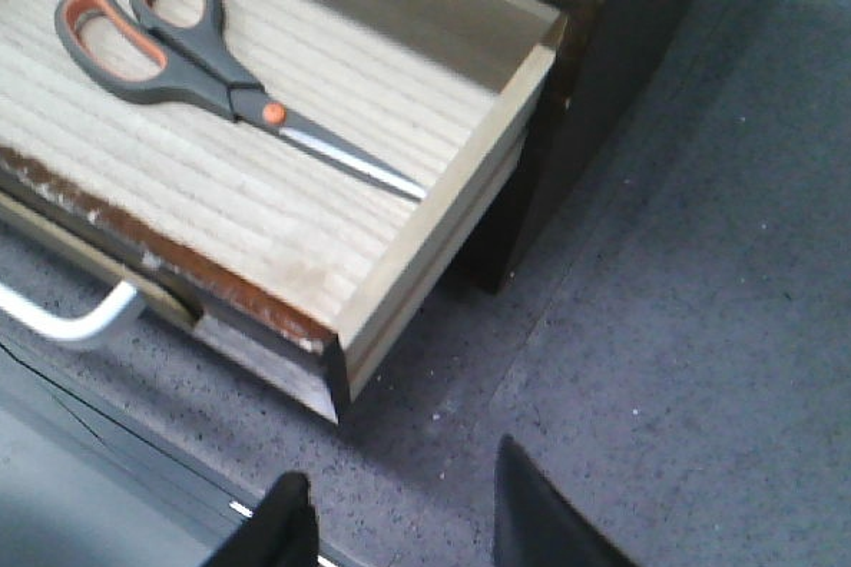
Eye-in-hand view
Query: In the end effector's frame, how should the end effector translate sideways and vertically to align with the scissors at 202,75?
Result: 9.2 centimeters to the left, 6.5 centimeters up
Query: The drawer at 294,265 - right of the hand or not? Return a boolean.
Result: false
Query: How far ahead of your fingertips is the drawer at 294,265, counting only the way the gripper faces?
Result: around 17.8 centimeters
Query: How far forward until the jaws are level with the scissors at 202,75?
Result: around 23.8 centimeters
